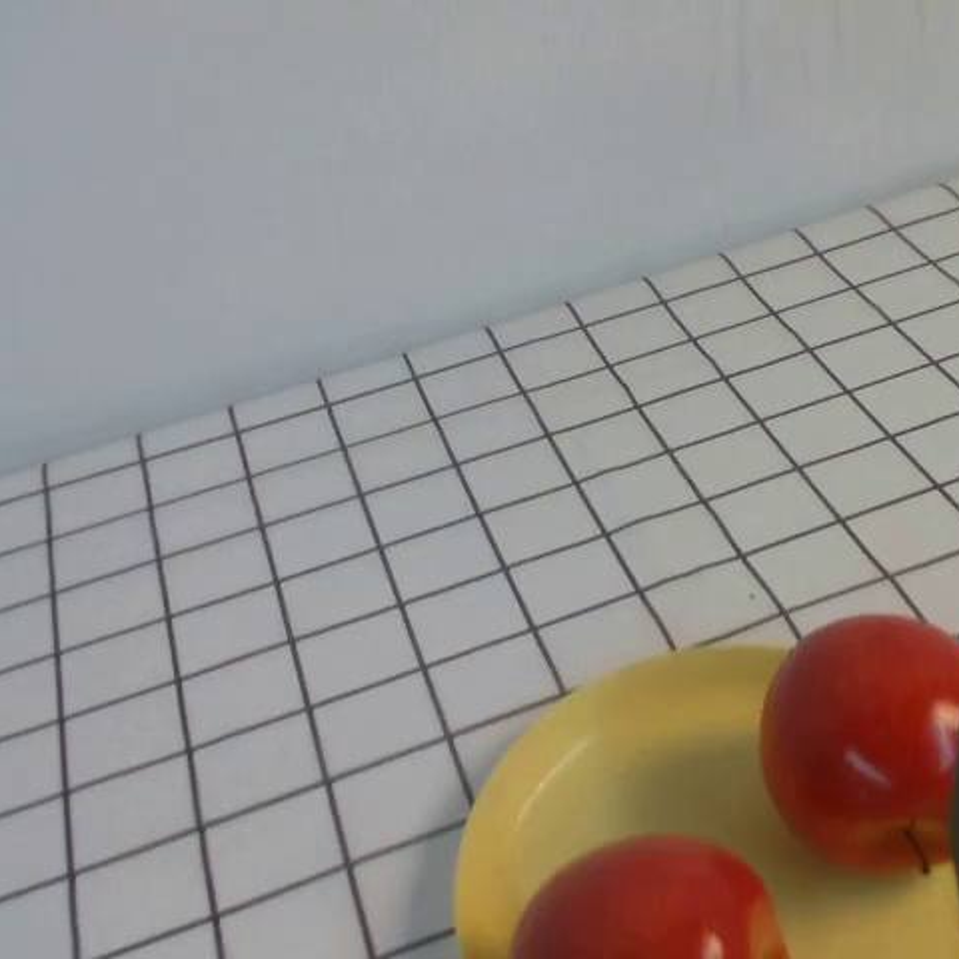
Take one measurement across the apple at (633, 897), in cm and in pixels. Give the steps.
Physical size ≈ 6.8 cm
Edge pixels: (534, 897), (770, 897)
Apparent size = 770 - 534 = 236 px
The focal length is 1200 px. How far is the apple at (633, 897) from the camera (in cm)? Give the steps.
Depth = focal length * physical size / apparent size = 1200 * 6.8 / 236 = 34.6 cm
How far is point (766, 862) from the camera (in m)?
0.407
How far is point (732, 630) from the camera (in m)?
0.488
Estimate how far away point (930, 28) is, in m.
0.678
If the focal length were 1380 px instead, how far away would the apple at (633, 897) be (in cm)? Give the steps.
Depth = focal length * physical size / apparent size = 1380 * 6.8 / 236 = 39.8 cm
